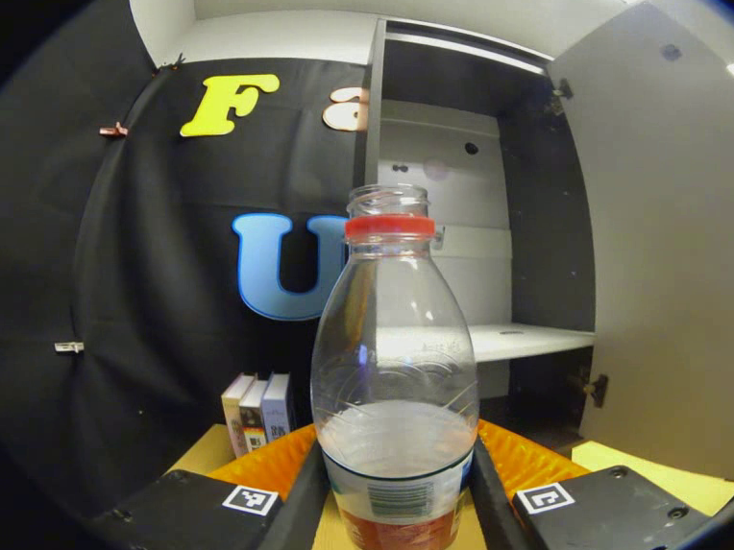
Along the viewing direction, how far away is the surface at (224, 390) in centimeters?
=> 70.0 centimetres
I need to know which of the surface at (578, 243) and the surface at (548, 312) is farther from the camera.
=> The surface at (548, 312)
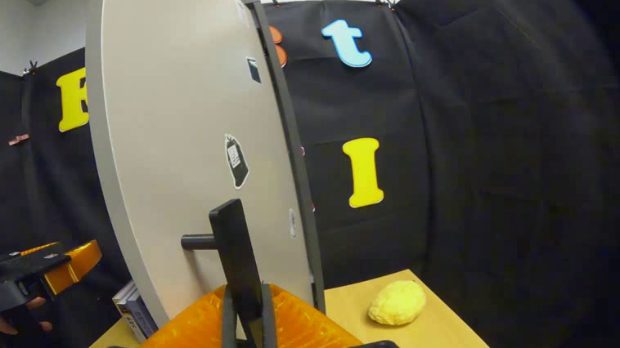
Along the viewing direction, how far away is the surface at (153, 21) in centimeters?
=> 13.2 centimetres
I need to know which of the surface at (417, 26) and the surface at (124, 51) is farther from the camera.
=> The surface at (417, 26)
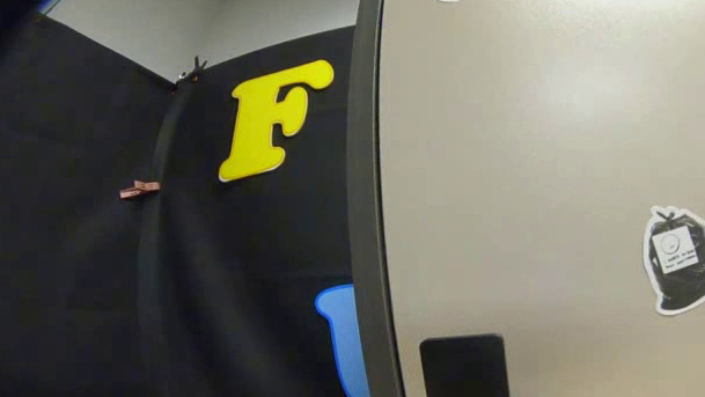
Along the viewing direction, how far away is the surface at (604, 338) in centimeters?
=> 10.7 centimetres
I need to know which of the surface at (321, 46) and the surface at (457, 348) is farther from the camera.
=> The surface at (321, 46)
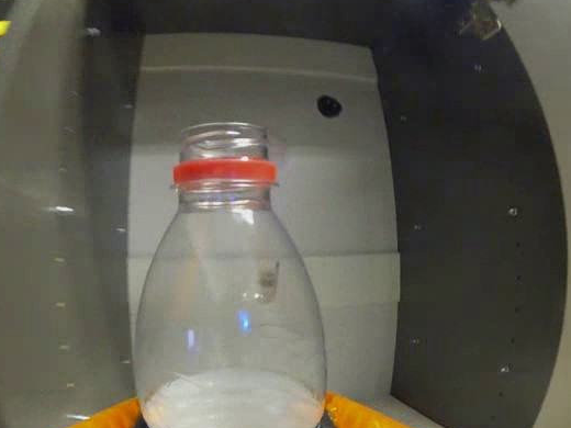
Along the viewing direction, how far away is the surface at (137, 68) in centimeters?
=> 41.8 centimetres
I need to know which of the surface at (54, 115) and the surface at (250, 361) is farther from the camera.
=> The surface at (54, 115)
